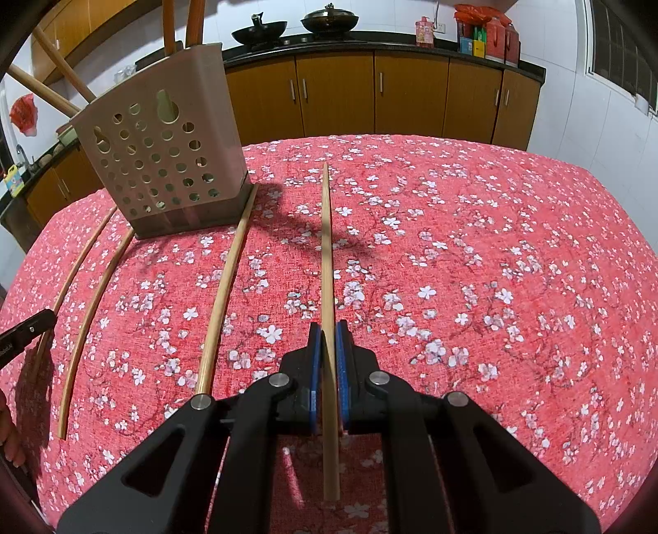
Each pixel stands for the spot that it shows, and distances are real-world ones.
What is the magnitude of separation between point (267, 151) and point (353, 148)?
10.5 cm

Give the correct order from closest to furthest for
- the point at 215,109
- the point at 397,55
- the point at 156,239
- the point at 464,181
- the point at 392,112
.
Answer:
the point at 215,109, the point at 156,239, the point at 464,181, the point at 397,55, the point at 392,112

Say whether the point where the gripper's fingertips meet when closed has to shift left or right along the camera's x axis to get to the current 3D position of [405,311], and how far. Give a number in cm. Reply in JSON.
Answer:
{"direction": "right", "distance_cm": 4.2}

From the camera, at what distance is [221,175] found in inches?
6.55

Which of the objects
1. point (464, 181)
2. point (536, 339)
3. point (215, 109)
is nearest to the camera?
point (536, 339)

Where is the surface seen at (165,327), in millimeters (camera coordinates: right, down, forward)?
(-106, 39, 138)

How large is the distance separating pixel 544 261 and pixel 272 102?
4.268ft

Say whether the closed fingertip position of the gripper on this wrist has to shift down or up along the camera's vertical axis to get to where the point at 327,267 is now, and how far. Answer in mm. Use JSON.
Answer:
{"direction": "up", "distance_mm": 36}

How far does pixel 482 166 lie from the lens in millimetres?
247

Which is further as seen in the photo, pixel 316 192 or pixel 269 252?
pixel 316 192

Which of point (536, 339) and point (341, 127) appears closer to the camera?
point (536, 339)

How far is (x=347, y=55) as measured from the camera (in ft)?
2.93

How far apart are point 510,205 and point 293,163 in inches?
9.15

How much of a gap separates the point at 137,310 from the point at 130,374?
0.168 feet

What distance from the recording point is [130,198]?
166 mm

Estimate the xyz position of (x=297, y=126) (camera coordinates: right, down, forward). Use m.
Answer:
(-0.164, -0.733, 1.174)

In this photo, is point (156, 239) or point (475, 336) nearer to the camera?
point (475, 336)

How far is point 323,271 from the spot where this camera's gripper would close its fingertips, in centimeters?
4.4

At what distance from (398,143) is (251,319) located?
0.27 m

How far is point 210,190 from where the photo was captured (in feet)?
0.58

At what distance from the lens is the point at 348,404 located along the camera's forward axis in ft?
0.22

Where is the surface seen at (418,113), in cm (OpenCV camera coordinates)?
(48.8, -83.6, 114.0)

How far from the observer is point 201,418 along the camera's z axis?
5.5cm

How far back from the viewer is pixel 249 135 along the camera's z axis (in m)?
1.18

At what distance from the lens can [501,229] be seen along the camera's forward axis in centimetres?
17.6

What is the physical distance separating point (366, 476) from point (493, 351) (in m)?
0.09

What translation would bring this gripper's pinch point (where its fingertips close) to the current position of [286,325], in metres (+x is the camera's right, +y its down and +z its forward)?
(-0.024, -0.004, 0.007)
